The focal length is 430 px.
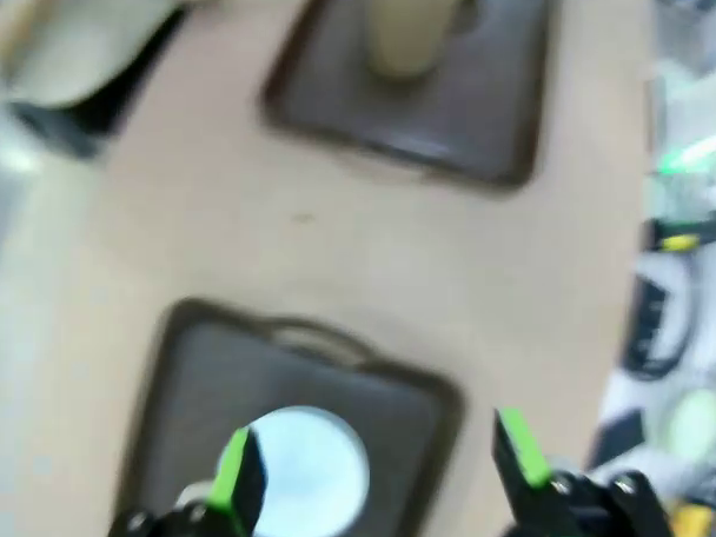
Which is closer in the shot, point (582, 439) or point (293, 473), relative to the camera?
point (293, 473)

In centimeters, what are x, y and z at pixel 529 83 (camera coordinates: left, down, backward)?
(-19.1, -20.7, -42.2)

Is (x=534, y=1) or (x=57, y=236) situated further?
(x=534, y=1)

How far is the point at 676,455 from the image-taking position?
478 mm

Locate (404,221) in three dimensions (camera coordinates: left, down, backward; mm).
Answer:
(-44, -44, -404)

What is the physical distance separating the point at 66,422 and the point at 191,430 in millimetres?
152

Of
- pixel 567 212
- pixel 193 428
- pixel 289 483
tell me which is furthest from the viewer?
pixel 567 212

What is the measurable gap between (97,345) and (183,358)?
0.329 ft

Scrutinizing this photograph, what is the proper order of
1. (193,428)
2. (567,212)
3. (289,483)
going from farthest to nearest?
(567,212), (193,428), (289,483)

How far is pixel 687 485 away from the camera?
1.659ft

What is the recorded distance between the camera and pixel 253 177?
0.406 metres

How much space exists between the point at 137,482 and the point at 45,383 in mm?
150

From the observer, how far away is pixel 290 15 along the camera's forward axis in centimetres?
43.2

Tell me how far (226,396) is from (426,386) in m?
0.184

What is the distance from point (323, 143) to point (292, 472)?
0.305 metres

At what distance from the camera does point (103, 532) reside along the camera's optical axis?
0.341 metres

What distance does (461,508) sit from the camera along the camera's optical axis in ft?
1.210

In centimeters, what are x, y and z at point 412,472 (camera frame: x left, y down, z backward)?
(-5.2, 19.1, -36.8)

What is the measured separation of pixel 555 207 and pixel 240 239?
1.044ft

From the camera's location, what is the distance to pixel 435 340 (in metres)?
0.390

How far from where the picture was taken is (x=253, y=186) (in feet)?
1.326

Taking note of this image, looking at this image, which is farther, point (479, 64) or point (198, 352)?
point (479, 64)

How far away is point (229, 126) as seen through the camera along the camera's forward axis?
0.412 meters
